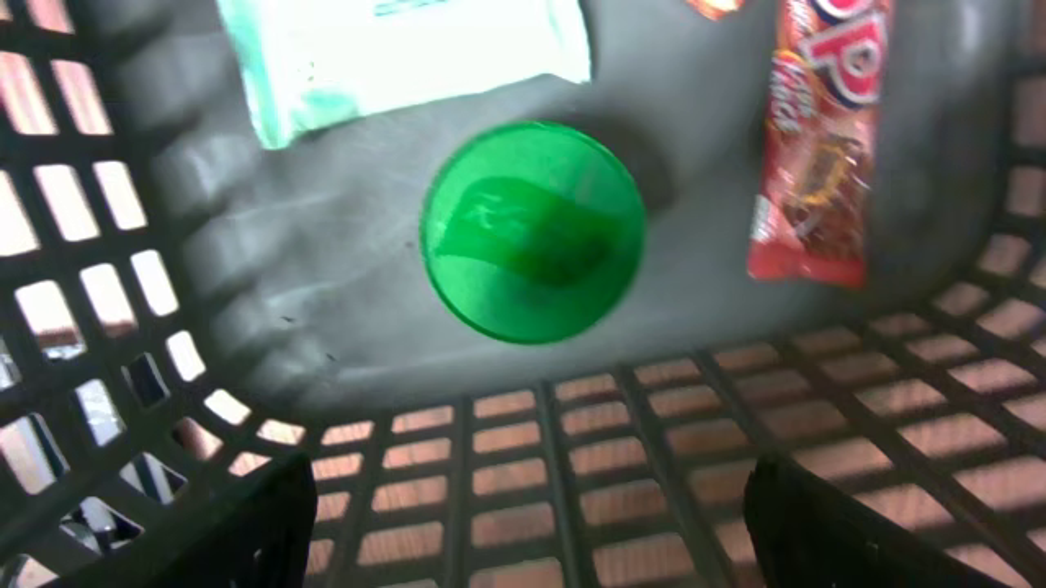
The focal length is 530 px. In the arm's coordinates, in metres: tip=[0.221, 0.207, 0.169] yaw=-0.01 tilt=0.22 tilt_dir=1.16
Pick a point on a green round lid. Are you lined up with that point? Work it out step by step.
Green round lid: at (535, 214)
Where the gripper would land: (504, 348)
Offset right in the image ≈ 0.009 m
Offset up in the image ≈ 0.041 m
Image right, in the arm's axes = (cos(yaw), sin(yaw)) = (cos(-0.01), sin(-0.01)) = (1.000, -0.010)
Image up, in the arm's axes = (-sin(yaw), cos(yaw)) = (0.010, 1.000)
Move = offset right × image right + offset up × image up = 0.009 × (1.000, -0.010) + 0.041 × (0.010, 1.000) = (0.009, 0.041) m
Target = tip + move = (0.221, 0.207) + (0.009, 0.041) = (0.230, 0.248) m
Length of the move = √(0.009² + 0.041²) = 0.042 m
Lined up (within 0.02 m)? 0.042 ≥ 0.02, so no
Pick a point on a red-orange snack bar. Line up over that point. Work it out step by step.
Red-orange snack bar: at (829, 56)
Where the gripper would land: (504, 348)
Offset right in the image ≈ 0.133 m
Offset up in the image ≈ 0.097 m
Image right, in the arm's axes = (cos(yaw), sin(yaw)) = (cos(-0.01), sin(-0.01)) = (1.000, -0.010)
Image up, in the arm's axes = (-sin(yaw), cos(yaw)) = (0.010, 1.000)
Move = offset right × image right + offset up × image up = 0.133 × (1.000, -0.010) + 0.097 × (0.010, 1.000) = (0.134, 0.096) m
Target = tip + move = (0.221, 0.207) + (0.134, 0.096) = (0.355, 0.303) m
Length of the move = √(0.134² + 0.096²) = 0.165 m
Lined up before moving (within 0.02 m)? 0.165 ≥ 0.02, so no
